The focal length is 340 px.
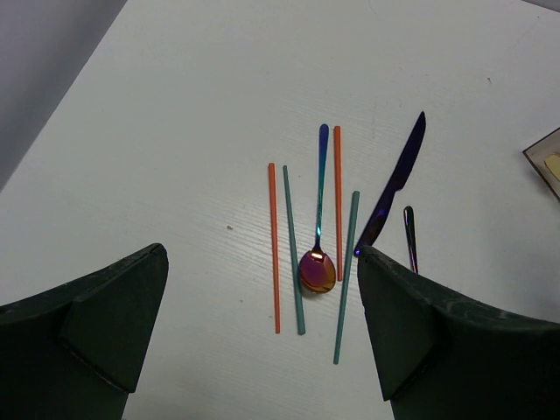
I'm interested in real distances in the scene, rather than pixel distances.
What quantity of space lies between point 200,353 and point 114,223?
0.548 feet

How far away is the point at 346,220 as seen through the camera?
1.287ft

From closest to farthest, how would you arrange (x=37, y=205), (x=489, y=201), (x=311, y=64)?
1. (x=37, y=205)
2. (x=489, y=201)
3. (x=311, y=64)

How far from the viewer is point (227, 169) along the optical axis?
0.402m

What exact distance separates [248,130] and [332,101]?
0.115 meters

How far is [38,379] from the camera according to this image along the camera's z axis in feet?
0.229

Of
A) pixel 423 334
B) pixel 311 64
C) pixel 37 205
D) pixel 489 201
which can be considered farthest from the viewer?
pixel 311 64

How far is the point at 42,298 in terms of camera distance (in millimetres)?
87

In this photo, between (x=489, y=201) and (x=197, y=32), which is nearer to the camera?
(x=489, y=201)

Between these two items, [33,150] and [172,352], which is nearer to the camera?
[172,352]

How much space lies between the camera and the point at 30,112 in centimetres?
41.6

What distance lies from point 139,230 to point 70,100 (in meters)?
0.193

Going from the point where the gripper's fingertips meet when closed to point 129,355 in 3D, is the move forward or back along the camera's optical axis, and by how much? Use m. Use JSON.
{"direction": "back", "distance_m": 0.038}

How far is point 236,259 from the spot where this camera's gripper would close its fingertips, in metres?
0.226

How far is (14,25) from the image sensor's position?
0.376 metres

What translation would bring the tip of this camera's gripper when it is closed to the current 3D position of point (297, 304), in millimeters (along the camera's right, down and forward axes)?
(30, 78, 210)

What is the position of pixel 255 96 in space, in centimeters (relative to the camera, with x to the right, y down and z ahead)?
(-2.3, -14.8, 43.5)

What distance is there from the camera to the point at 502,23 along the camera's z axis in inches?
19.72

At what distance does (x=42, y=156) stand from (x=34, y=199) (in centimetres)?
5.3

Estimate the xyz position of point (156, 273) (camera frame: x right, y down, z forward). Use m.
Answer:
(-0.046, 0.024, 0.136)

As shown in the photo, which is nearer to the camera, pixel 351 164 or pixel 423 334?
pixel 423 334

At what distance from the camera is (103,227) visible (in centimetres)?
37.2

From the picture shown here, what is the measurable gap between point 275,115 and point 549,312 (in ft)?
1.265

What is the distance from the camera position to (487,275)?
384mm

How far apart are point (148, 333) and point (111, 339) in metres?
0.030

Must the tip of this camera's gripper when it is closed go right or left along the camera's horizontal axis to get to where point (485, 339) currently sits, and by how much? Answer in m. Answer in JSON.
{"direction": "right", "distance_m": 0.042}

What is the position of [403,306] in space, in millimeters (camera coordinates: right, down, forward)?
(37, 26, 96)
